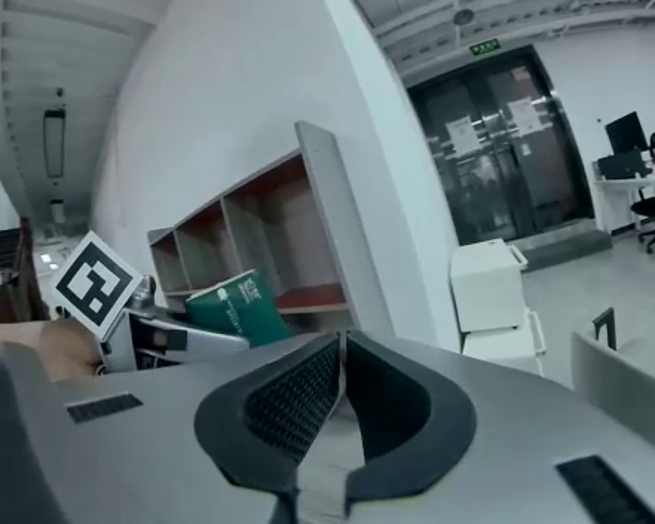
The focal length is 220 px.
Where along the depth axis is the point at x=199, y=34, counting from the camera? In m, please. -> approximately 0.586 m
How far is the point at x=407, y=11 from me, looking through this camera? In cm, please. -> approximately 110.7 cm
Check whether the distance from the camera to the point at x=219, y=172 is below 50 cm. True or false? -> false
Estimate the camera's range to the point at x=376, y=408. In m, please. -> approximately 0.089 m
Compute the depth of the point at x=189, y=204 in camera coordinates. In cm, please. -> approximately 81.1 cm
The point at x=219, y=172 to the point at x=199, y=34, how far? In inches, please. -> approximately 26.4 in
